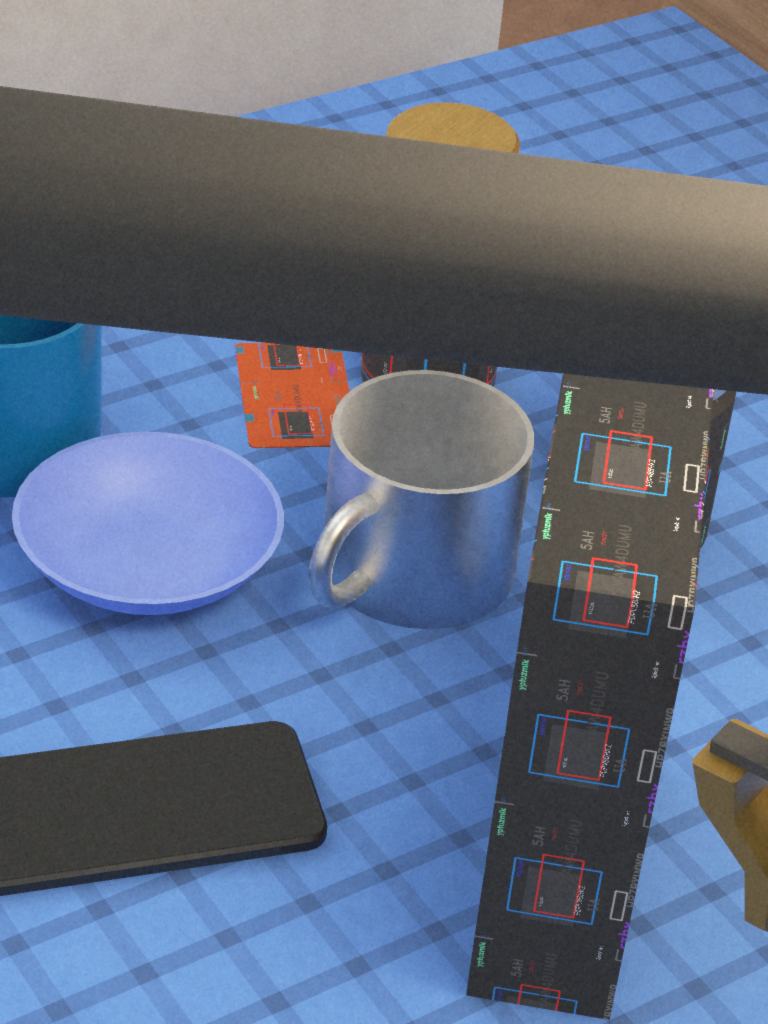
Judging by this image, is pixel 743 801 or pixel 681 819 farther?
pixel 681 819

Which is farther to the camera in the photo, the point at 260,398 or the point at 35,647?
the point at 260,398

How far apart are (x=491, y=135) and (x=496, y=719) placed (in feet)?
0.924

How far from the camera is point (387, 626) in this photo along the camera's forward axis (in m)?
1.103

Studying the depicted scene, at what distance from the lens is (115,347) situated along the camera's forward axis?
4.104 ft

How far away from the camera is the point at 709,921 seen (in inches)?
38.67

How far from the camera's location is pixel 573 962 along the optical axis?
92.2 cm

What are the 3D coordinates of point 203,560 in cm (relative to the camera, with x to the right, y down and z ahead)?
(-8.2, 2.2, 112.2)

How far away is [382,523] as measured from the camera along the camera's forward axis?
3.516ft

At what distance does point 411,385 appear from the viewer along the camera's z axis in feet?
3.689

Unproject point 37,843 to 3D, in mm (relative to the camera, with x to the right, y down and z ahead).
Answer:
(-136, 130, 976)

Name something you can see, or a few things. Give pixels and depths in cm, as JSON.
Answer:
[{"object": "card", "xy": [290, 393], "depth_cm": 123.1}, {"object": "mug", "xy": [416, 530], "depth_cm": 106.8}]

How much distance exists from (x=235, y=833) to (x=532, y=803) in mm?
162

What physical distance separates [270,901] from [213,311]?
44.8cm

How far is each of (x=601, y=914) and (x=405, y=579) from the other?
0.228m

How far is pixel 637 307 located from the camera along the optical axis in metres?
0.591

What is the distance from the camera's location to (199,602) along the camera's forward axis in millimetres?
1069
